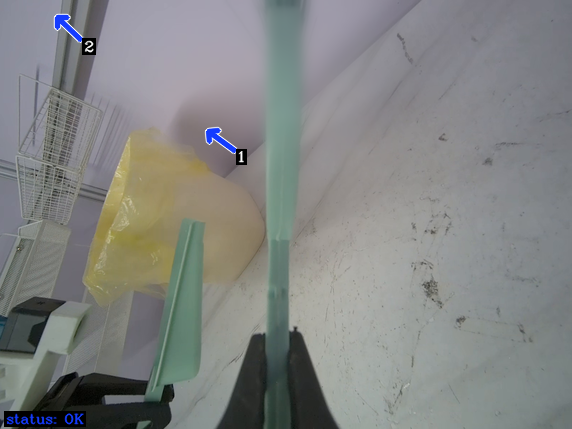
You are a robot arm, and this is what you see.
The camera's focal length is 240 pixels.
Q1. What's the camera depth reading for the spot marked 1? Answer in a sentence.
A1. I'd say 58.4 centimetres.

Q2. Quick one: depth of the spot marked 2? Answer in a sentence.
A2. It's roughly 34.6 centimetres from the lens.

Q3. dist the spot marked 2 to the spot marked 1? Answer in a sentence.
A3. My estimate is 30.0 centimetres.

